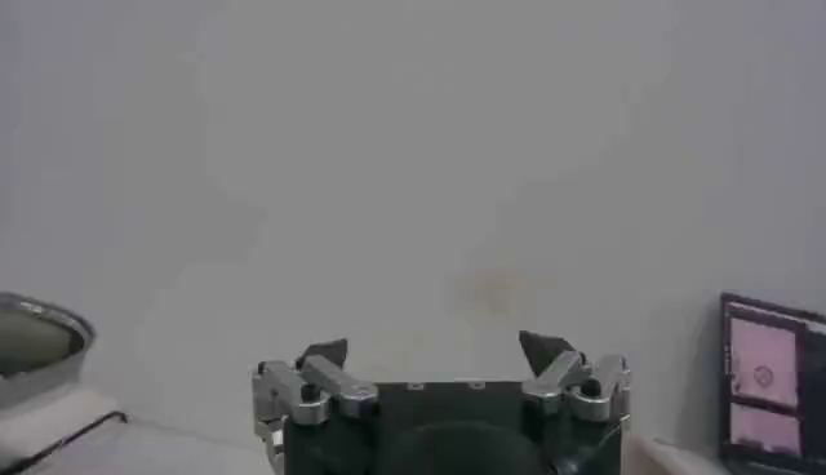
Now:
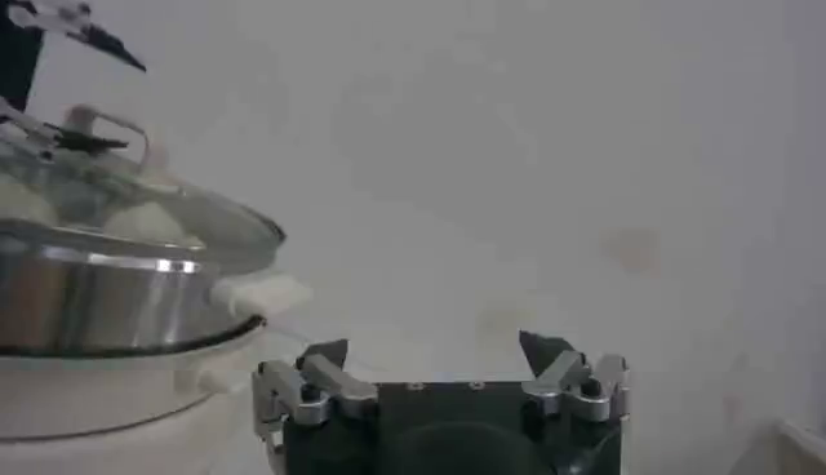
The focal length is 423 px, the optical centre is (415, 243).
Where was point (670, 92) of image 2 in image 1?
[506, 147]
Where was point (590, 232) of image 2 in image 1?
[452, 283]
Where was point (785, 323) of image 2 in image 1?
[632, 346]
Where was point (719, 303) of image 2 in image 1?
[576, 336]
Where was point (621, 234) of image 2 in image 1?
[480, 281]
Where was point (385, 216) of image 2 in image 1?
[249, 287]
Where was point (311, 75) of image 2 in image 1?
[159, 150]
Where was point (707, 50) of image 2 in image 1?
[532, 109]
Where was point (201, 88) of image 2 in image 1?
[35, 169]
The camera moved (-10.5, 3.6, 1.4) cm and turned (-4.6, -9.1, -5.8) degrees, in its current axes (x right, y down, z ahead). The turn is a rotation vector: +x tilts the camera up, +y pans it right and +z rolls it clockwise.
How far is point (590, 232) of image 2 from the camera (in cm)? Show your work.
Match in image 1: (452, 283)
Lens distortion: small
Corrected for the turn = (452, 283) rotated by (4.6, 9.1, 5.8) degrees = (518, 257)
Disparity in x = 518 - 590 = -72 px
Pixels from centre = 518 - 415 = 103 px
Depth = (focal length · move right - pixels from centre · move ahead) / disparity = (423 · (-10.5) - 103 · 1.4) / (-72) = (-4441.5 - 144.2) / (-72) = -4585.7 / (-72) = 63.7 cm
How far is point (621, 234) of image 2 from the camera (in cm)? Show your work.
Match in image 1: (480, 281)
Lens distortion: small
Corrected for the turn = (480, 281) rotated by (4.6, 9.1, 5.8) degrees = (548, 258)
Disparity in x = 548 - 621 = -73 px
Pixels from centre = 548 - 415 = 133 px
Depth = (focal length · move right - pixels from centre · move ahead) / disparity = (423 · (-10.5) - 133 · 1.4) / (-73) = (-4441.5 - 186.2) / (-73) = -4627.7 / (-73) = 63.4 cm
